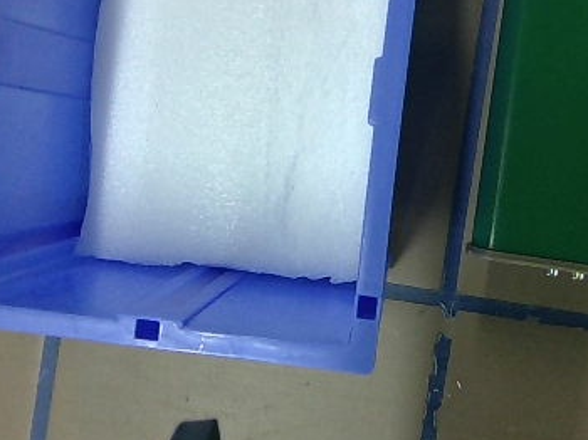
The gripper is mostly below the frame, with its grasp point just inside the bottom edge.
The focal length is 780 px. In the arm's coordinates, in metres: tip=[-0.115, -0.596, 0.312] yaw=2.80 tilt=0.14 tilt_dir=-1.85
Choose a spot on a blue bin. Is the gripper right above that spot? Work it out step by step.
Blue bin: at (9, 271)
Spot straight below the gripper: (423, 264)
Error right in the image: about -0.208 m
Error up in the image: about 0.012 m
Image right, in the arm's axes = (cos(yaw), sin(yaw)) = (cos(2.80), sin(2.80)) = (-0.942, 0.335)
Image up, in the arm's axes = (-sin(yaw), cos(yaw)) = (-0.335, -0.942)
Move = error right * image right + error up * image up = -0.208 * (-0.942, 0.335) + 0.012 * (-0.335, -0.942) = (0.192, -0.081) m
New position = tip + move = (-0.115, -0.596) + (0.192, -0.081) = (0.077, -0.677) m
Distance to move = sqrt(0.192^2 + (-0.081)^2) = 0.208 m
Lined up (within 0.02 m)? 0.208 >= 0.02, so no
